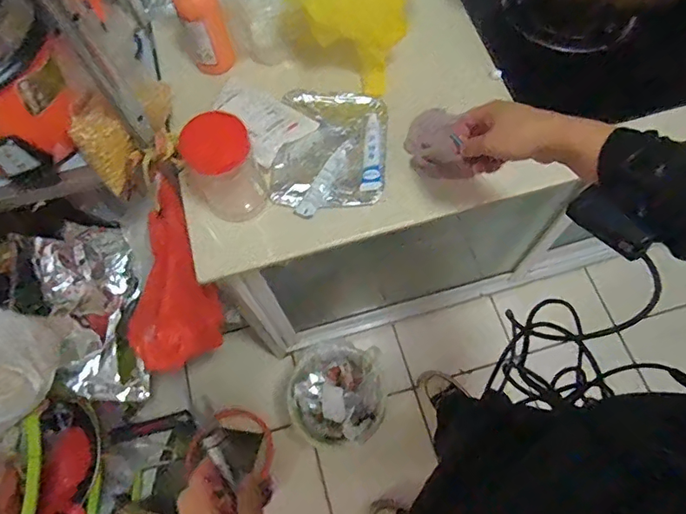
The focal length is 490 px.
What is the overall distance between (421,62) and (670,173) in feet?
1.959

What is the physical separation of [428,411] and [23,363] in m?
0.946

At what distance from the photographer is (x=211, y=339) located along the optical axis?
3.031 feet

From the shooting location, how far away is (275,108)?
2.553 ft

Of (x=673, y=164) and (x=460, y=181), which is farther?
(x=460, y=181)

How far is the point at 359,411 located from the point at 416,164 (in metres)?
0.597

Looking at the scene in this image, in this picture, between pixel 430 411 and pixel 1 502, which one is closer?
pixel 1 502

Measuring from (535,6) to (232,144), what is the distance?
61.0 cm

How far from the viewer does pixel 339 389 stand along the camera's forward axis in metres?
1.121

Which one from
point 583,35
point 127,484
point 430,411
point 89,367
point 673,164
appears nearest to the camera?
point 673,164

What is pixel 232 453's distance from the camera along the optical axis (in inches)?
51.30

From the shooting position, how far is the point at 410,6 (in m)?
0.871

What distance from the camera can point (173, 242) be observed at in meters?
0.811

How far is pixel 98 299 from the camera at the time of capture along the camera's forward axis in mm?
1003

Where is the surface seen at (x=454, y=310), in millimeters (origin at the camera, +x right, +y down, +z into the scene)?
(327, 157, 1442)

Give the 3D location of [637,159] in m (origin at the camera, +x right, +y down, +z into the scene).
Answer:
(0.255, -0.084, 0.425)

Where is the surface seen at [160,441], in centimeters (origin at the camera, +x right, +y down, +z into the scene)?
(-46.6, 47.1, 125.5)

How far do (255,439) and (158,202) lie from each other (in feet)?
2.761

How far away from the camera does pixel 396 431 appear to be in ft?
4.311

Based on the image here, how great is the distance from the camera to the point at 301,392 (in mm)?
1119

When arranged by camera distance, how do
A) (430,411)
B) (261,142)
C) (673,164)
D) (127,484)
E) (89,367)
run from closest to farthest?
(673,164)
(261,142)
(89,367)
(127,484)
(430,411)

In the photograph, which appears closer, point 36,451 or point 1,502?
point 1,502

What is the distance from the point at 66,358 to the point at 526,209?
1.144 m
